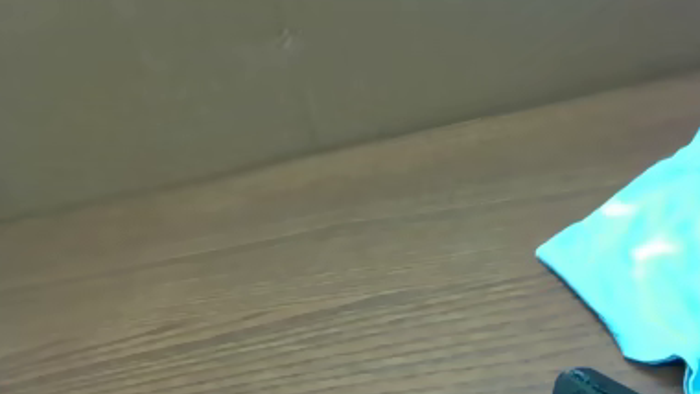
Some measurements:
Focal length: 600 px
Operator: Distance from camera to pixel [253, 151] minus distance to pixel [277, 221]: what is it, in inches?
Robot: It's 4.2 inches deeper.
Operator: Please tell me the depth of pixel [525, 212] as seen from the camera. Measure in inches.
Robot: 18.1 inches from the camera.
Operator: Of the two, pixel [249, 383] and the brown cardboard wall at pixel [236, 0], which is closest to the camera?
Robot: It's pixel [249, 383].
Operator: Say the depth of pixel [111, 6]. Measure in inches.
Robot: I'd estimate 22.1 inches.
